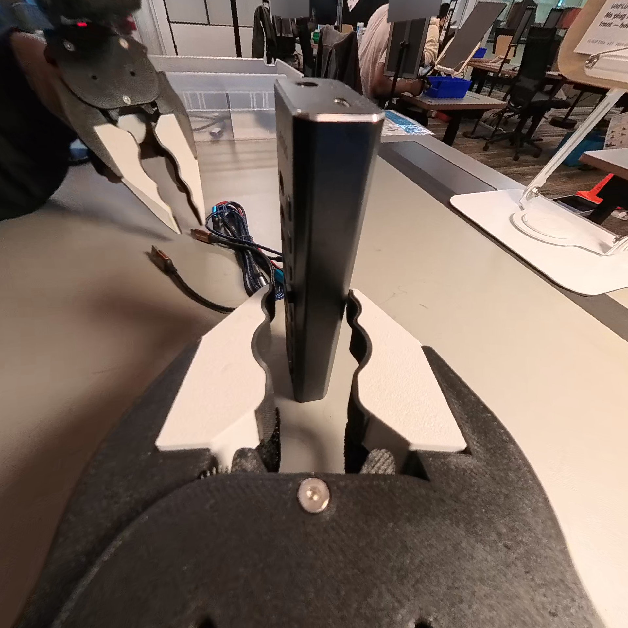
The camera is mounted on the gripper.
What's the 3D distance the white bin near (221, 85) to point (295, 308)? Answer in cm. About 53.9cm.
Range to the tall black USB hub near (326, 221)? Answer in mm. Depth: 86mm.
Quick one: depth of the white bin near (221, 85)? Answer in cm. Close to 45.6cm.
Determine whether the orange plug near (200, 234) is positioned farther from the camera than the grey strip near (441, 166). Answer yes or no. No
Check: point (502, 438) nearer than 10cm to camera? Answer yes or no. Yes
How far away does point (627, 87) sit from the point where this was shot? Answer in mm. Maybe 287mm.
